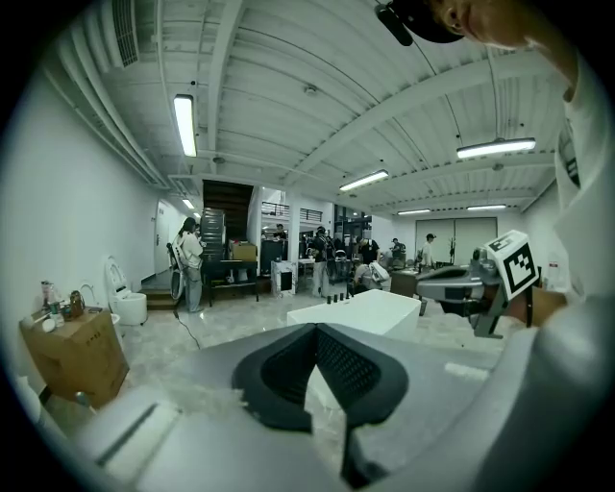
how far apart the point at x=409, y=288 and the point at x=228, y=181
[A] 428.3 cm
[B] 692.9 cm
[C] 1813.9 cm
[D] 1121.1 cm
A
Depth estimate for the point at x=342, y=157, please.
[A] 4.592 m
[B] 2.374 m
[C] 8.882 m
B
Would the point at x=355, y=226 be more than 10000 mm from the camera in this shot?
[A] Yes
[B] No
B
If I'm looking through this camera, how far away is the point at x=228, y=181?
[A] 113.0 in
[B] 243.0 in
A
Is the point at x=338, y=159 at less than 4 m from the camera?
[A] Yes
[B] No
A
